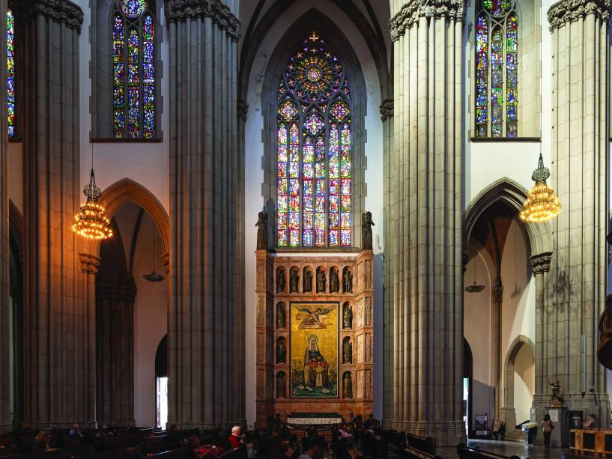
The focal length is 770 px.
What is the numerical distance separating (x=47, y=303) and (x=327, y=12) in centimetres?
1869

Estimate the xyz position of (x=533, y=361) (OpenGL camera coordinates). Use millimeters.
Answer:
(9365, -5422, -31450)

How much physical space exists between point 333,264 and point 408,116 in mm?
9850

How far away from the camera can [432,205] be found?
24731mm

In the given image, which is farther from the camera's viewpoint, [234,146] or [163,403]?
[163,403]

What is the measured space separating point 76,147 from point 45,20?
169 inches

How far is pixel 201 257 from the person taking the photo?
24.8 metres

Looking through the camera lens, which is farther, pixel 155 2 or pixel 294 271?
pixel 294 271

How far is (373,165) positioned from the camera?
3435 cm

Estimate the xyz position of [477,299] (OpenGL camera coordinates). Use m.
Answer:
(7.70, -3.16, -34.34)

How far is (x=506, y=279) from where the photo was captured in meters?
32.8

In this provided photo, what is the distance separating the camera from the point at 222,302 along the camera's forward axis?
81.9ft

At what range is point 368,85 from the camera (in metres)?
35.0

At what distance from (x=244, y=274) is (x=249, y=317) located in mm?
1869

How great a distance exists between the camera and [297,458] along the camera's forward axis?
11.5 m

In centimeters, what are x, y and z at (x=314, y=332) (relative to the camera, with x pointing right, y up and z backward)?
(39, -448, -3322)

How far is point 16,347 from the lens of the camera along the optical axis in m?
29.7

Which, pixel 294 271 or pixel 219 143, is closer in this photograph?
pixel 219 143

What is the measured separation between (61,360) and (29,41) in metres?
10.6

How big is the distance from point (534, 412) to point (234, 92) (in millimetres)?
14629

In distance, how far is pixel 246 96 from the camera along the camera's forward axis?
34587 mm
